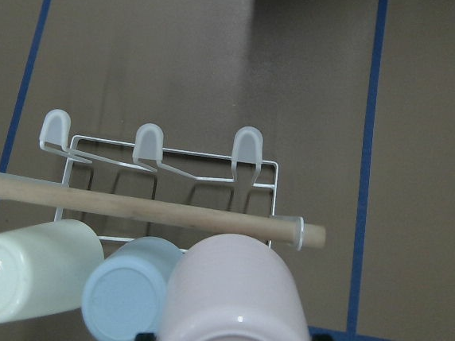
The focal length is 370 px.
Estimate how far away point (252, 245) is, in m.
0.17
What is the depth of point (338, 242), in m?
0.38
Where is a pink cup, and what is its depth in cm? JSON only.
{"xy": [231, 293], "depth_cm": 14.3}
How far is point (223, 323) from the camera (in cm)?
13.4
